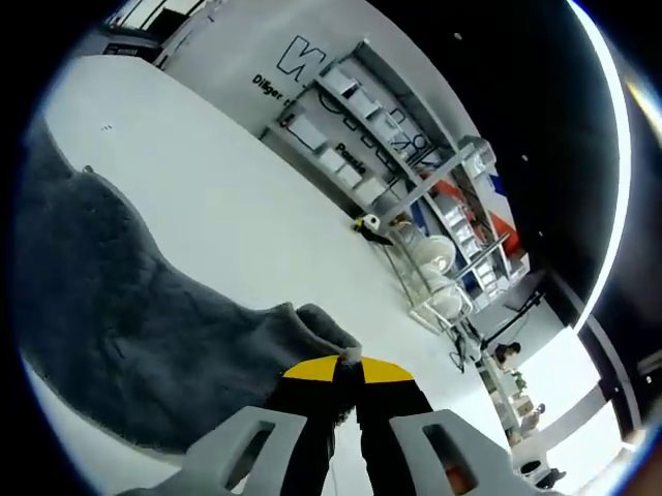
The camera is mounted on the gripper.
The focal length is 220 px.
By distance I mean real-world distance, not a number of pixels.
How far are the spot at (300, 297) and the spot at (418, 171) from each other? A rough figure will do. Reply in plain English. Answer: Straight-line distance, the spot at (300, 297) to the spot at (418, 171): 261 centimeters.
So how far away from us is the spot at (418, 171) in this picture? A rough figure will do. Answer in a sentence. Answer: The spot at (418, 171) is at a depth of 244 centimeters.
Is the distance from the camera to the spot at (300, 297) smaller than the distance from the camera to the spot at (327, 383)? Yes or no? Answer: no
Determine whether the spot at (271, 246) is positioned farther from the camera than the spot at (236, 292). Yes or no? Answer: yes
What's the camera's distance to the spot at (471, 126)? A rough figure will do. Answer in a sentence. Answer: The distance between the lens and the spot at (471, 126) is 218 centimeters.
